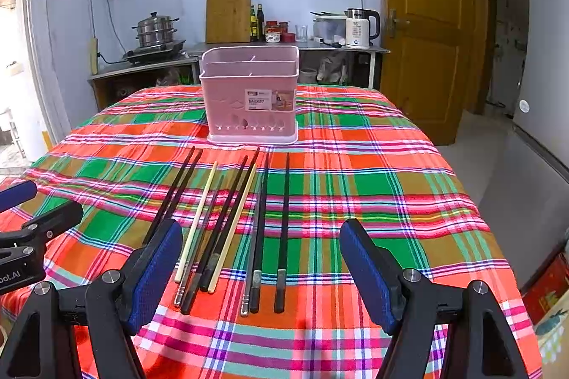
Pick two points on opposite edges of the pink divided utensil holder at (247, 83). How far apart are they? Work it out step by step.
Real size ~ 13.9 cm
Edge pixels: (203, 95), (295, 95)
Apparent size = 295 - 203 = 92 px
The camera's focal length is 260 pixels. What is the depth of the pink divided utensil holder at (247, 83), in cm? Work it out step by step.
Depth = focal length * real size / apparent size = 260 * 13.9 / 92 = 39.3 cm
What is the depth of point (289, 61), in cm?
38.4
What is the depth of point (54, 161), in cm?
38.8
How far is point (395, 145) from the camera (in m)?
0.37
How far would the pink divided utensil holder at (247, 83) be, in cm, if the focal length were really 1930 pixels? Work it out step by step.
Depth = focal length * real size / apparent size = 1930 * 13.9 / 92 = 291.6 cm
